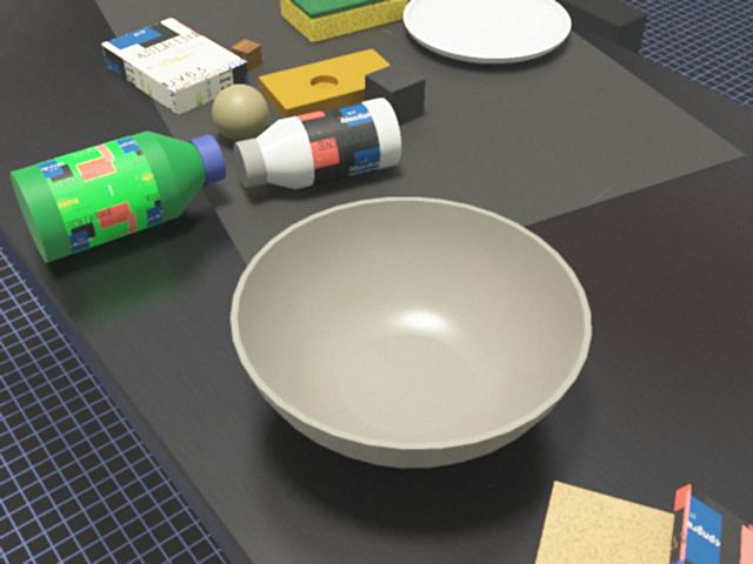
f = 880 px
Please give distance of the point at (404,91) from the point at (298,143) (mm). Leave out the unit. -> 112
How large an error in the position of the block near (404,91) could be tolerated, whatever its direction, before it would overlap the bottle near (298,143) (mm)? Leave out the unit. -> 22
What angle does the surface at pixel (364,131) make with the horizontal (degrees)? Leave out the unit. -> 45
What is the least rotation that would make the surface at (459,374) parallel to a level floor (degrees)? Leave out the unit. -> 0
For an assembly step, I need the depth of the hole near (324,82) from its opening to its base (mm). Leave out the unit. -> 6
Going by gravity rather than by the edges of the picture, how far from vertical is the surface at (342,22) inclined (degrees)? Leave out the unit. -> 0
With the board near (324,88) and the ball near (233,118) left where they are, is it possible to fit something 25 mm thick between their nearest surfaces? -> no
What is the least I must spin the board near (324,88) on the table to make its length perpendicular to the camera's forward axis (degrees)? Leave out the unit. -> 28
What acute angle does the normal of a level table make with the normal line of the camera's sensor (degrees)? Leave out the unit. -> 48
